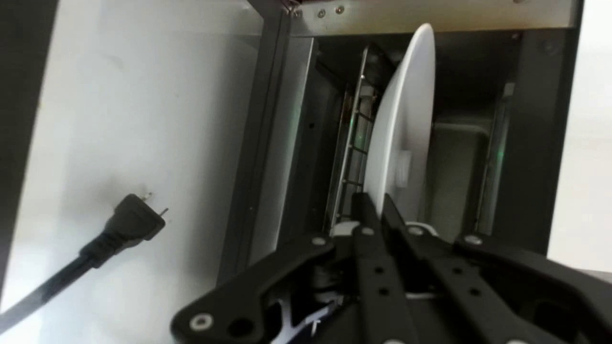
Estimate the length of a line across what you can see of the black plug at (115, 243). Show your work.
Physical size ≈ 3.8 cm
Edges: (95, 267), (148, 206)
Apparent size = √((148 - 95)² + (267 - 206)²) = 81 px
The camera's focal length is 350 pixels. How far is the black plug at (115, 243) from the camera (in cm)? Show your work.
Distance from the camera = focal length · physical size / apparent size = 350 · 3.8 / 81 = 16.4 cm
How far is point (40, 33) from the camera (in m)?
0.116
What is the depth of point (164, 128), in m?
0.207
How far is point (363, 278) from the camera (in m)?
0.093
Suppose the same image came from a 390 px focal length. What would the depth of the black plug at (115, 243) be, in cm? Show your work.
Distance from the camera = focal length · physical size / apparent size = 390 · 3.8 / 81 = 18.3 cm
